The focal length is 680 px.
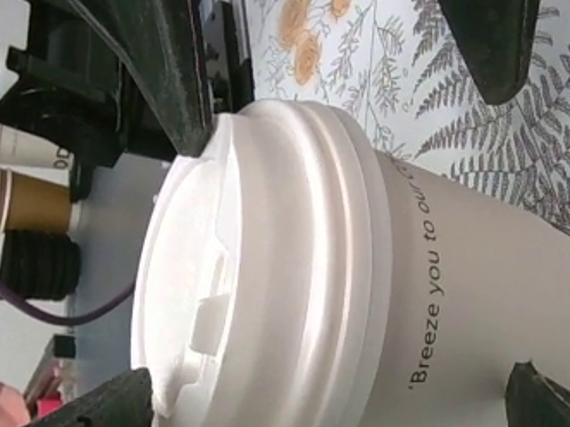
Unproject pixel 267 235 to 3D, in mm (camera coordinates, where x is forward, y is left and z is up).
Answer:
(118, 3, -4)

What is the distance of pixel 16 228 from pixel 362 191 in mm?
844

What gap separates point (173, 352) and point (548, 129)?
151 mm

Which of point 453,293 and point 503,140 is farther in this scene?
point 503,140

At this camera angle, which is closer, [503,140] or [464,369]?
[464,369]

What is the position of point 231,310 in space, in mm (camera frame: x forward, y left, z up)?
(113, 9, -16)

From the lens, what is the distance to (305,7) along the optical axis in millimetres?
411

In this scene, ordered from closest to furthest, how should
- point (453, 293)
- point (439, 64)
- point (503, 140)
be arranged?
1. point (453, 293)
2. point (503, 140)
3. point (439, 64)

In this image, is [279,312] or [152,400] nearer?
[279,312]

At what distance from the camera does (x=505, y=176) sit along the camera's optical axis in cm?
24.1

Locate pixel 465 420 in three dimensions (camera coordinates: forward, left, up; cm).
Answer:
(14.6, -4.1, -4.7)

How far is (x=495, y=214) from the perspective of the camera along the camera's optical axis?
0.531 feet

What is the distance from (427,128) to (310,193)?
0.574 feet

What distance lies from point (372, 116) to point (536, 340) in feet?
0.63

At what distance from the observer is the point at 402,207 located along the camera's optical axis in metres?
0.14

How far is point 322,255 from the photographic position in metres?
0.12

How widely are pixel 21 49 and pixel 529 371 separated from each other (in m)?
0.35

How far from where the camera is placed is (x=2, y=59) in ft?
1.29

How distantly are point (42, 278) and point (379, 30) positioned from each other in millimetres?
651

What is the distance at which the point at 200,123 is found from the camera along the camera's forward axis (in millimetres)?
148

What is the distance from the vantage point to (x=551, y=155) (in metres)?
0.22

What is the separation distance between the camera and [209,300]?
12.1 centimetres

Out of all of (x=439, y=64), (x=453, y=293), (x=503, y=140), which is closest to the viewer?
(x=453, y=293)
